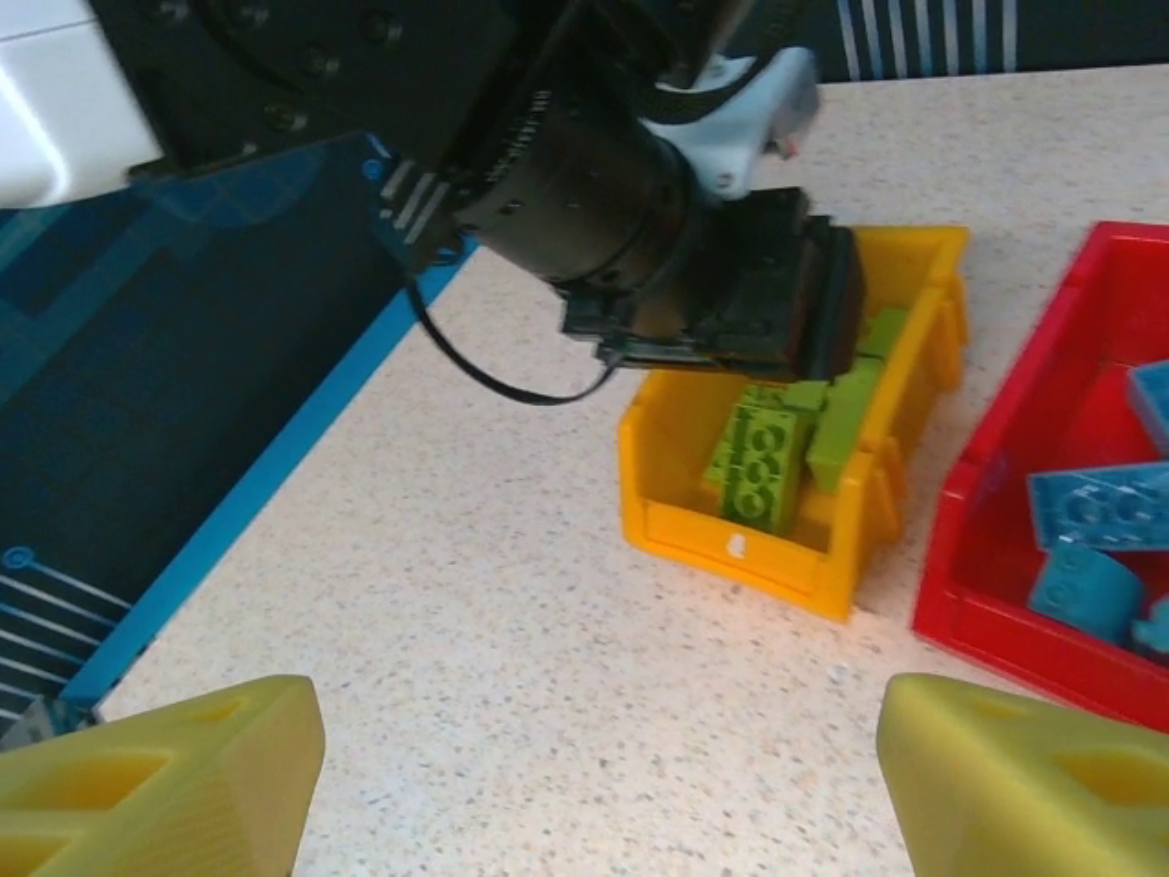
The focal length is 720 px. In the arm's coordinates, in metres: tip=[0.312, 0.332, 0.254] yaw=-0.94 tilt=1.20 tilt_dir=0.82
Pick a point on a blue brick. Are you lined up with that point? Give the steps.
Blue brick: at (1109, 510)
Spot straight below the gripper: below the image
Error right in the image ~ 0.122 m
Error up in the image ~ 0.123 m
Image right, in the arm's axes = (cos(yaw), sin(yaw)) = (cos(-0.94), sin(-0.94)) = (0.590, -0.808)
Image up, in the arm's axes = (-sin(yaw), cos(yaw)) = (0.808, 0.590)
Move = error right * image right + error up * image up = 0.122 * (0.590, -0.808) + 0.123 * (0.808, 0.590) = (0.171, -0.026) m
Target = tip + move = (0.312, 0.332) + (0.171, -0.026) = (0.483, 0.306) m
Distance to move = sqrt(0.171**2 + (-0.026)**2) = 0.173 m
Lined up (within 0.02 m)? 0.173 >= 0.02, so no
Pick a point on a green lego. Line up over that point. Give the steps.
Green lego: at (837, 430)
Spot straight below the gripper: below the image
Error right in the image ~ 0.034 m
Error up in the image ~ 0.193 m
Image right, in the arm's axes = (cos(yaw), sin(yaw)) = (cos(-0.94), sin(-0.94)) = (0.590, -0.808)
Image up, in the arm's axes = (-sin(yaw), cos(yaw)) = (0.808, 0.590)
Move = error right * image right + error up * image up = 0.034 * (0.590, -0.808) + 0.193 * (0.808, 0.590) = (0.176, 0.086) m
Target = tip + move = (0.312, 0.332) + (0.176, 0.086) = (0.488, 0.418) m
Distance to move = sqrt(0.176**2 + 0.086**2) = 0.196 m
Lined up before moving (within 0.02 m)? 0.196 >= 0.02, so no
